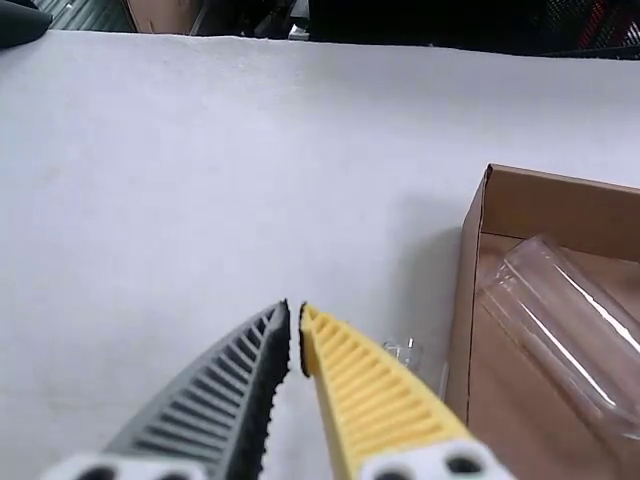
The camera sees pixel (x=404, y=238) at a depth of 27.1 cm.
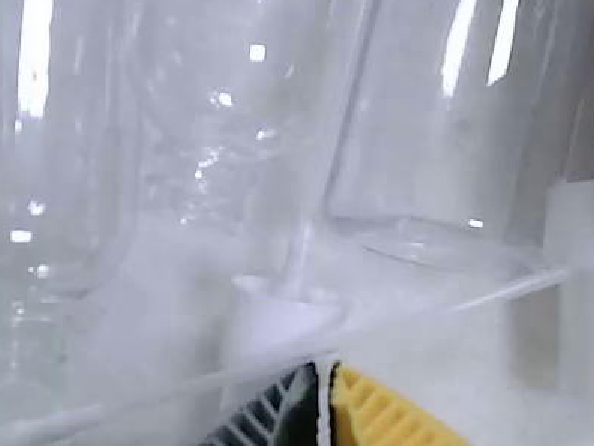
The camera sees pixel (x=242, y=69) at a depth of 15.8 cm.
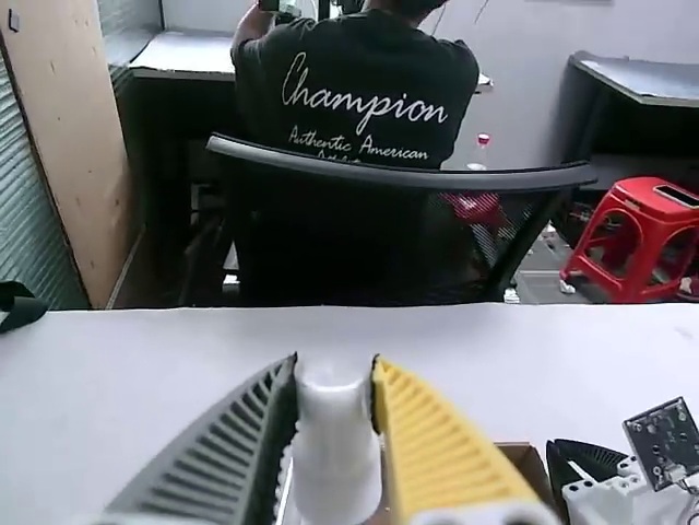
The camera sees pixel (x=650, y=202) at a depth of 142.7 cm.
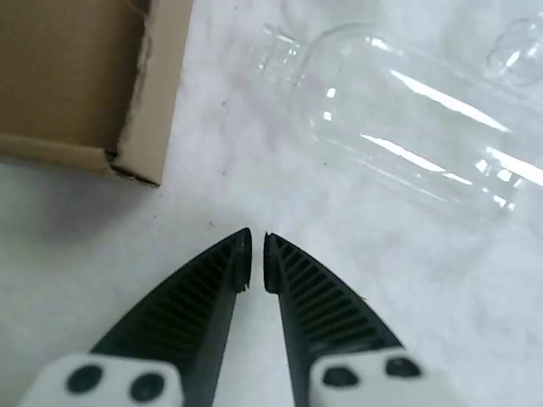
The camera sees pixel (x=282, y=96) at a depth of 16.7 cm.
